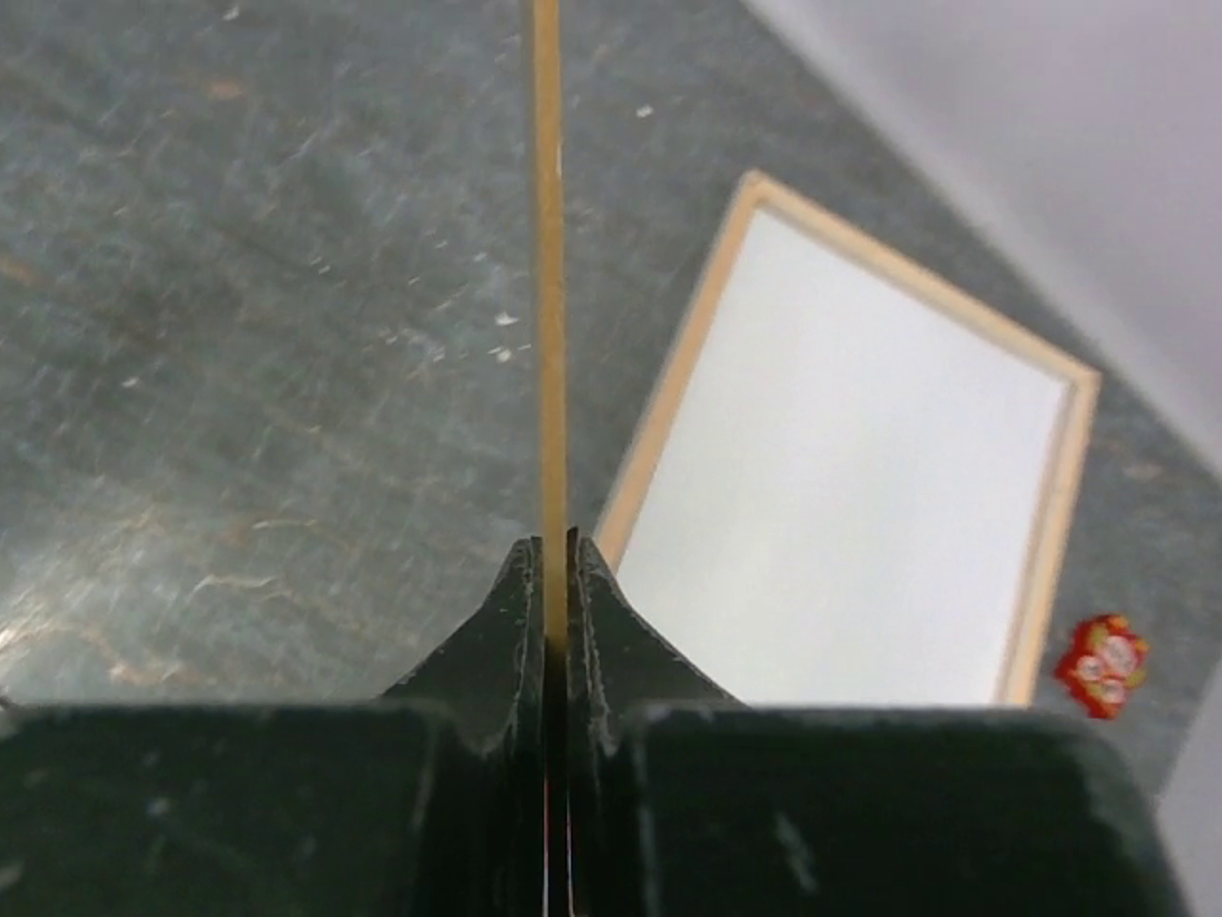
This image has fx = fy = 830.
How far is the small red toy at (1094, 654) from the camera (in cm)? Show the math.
True span ≈ 5.5 cm
Endpoints: (1075, 635), (1130, 690)
Apparent span = √((1130 − 1075)² + (690 − 635)²) = 78 px
Distance from the camera = focal length × true span / apparent span = 830 × 5.5 / 78 = 58.5 cm
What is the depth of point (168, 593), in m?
0.456
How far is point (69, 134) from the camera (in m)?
0.490
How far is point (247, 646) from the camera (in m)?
0.462
